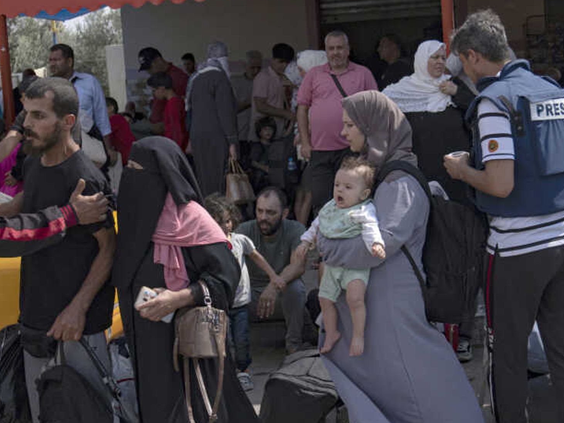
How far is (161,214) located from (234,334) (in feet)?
8.99

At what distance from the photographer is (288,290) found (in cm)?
752

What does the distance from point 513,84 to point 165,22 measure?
31.9ft

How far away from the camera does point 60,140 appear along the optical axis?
4.58 metres

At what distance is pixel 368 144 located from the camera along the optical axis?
193 inches

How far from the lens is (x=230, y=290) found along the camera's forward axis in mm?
4486

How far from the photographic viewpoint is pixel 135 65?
47.8ft

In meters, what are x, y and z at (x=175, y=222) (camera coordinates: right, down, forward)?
(-0.42, 0.04, 4.39)

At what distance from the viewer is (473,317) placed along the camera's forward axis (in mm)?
6855

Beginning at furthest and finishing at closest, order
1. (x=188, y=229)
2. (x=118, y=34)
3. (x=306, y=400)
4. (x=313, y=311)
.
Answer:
(x=118, y=34) > (x=313, y=311) > (x=306, y=400) > (x=188, y=229)

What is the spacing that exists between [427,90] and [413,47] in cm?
649

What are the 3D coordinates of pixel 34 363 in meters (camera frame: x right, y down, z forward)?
(-1.07, 0.65, 4.74)

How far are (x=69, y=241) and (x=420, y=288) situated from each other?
1.55 metres

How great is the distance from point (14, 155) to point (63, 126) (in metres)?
3.72

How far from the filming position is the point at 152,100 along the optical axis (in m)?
11.6

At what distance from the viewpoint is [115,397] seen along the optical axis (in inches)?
179

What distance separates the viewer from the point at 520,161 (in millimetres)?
4753

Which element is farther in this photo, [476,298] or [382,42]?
[382,42]

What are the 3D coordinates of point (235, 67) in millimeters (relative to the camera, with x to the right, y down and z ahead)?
(-568, -1783, 13509)

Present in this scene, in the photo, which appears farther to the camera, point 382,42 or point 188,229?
point 382,42

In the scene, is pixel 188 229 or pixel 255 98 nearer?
pixel 188 229

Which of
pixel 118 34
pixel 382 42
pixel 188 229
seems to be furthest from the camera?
pixel 118 34

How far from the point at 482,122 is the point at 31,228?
1.97m
